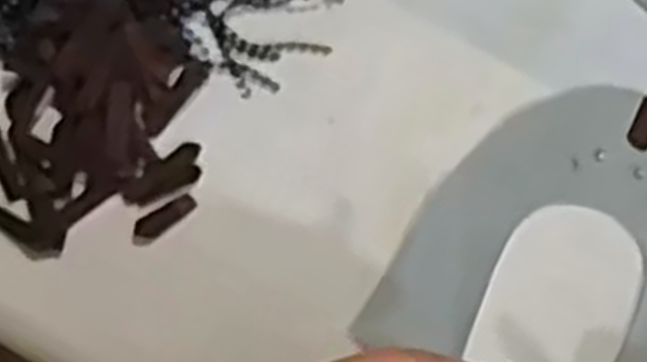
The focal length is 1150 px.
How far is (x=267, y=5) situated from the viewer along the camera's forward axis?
0.557 metres

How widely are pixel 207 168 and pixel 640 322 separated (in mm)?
206

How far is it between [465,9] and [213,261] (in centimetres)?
17.4

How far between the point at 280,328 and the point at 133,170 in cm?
9.8

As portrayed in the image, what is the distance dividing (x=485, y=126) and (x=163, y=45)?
15.6cm

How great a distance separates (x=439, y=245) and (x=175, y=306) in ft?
0.398

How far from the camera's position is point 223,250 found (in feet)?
1.707

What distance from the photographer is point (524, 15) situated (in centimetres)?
55.6

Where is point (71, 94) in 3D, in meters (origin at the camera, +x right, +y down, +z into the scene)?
(-0.113, -0.039, 0.528)

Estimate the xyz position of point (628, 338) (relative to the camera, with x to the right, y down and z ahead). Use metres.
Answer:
(0.134, 0.069, 0.495)

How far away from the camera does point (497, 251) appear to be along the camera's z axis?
51.1 centimetres

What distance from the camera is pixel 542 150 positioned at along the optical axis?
0.527 metres

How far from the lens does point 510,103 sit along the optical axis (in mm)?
538

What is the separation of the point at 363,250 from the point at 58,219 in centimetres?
13.6

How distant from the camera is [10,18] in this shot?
1.744ft

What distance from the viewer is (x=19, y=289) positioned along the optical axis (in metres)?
0.515

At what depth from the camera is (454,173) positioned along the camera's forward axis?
0.525 metres

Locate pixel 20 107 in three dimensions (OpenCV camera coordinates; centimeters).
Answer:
(-13.9, -3.4, 54.0)
